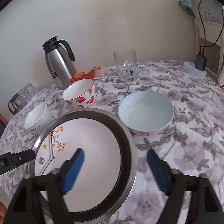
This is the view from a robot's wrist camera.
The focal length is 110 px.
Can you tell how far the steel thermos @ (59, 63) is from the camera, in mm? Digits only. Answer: 416
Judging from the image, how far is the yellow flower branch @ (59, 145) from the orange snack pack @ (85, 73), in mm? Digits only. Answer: 361
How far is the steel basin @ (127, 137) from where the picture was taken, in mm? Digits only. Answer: 161
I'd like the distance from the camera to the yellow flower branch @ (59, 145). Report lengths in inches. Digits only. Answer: 8.1
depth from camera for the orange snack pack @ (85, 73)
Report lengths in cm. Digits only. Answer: 46.5
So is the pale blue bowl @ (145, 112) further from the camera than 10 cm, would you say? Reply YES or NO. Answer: YES
